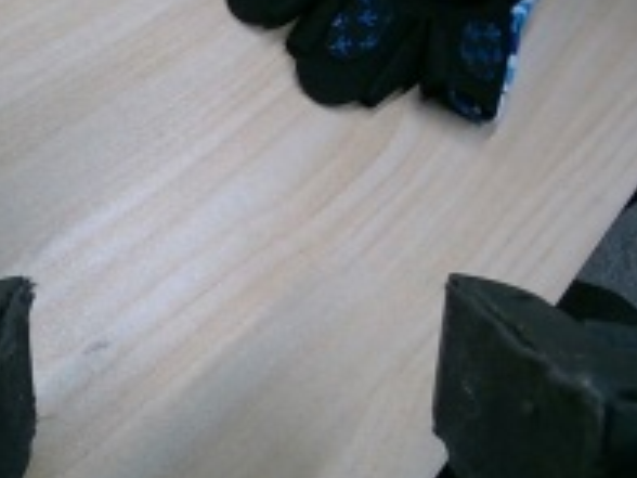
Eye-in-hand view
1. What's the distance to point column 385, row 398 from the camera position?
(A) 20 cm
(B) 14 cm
(B)
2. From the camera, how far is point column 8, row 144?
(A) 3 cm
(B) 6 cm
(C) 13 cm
(C)
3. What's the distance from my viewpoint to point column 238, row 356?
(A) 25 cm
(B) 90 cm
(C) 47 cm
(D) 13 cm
(D)
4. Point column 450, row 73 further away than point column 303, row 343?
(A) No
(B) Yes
(B)
